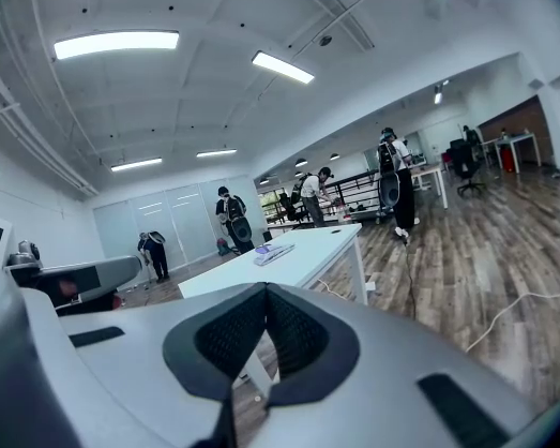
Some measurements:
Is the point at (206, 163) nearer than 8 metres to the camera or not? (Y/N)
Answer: Y.
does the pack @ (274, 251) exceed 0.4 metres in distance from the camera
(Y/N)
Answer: Y.
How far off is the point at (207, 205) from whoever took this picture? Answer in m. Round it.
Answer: 4.7 metres.
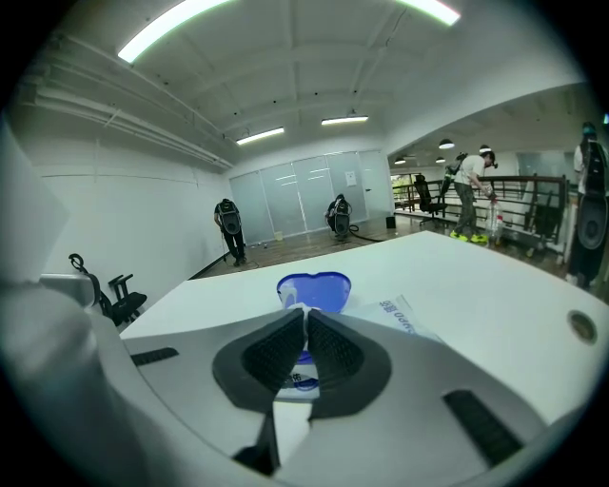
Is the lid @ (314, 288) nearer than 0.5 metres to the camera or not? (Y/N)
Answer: Y.
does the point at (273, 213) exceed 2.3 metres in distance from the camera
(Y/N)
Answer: Y.
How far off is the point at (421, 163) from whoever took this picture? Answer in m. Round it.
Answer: 4.3 metres.
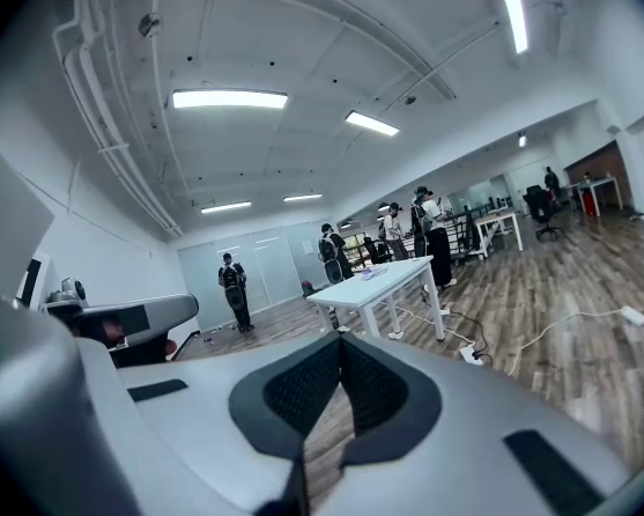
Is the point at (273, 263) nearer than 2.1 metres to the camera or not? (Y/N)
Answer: N.
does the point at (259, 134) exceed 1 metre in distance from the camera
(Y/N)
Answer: Y.
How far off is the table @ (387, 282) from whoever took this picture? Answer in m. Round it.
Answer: 0.9 metres.
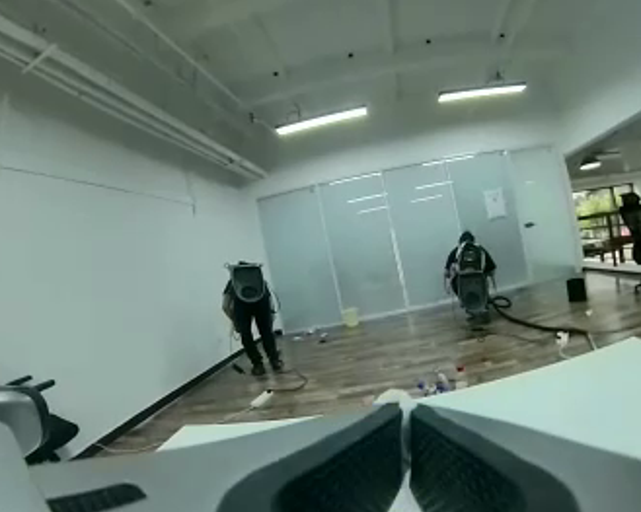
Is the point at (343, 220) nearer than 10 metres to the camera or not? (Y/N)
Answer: Y.
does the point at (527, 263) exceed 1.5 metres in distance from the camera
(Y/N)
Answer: Y.
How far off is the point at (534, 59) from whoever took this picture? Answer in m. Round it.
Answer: 3.0 metres.
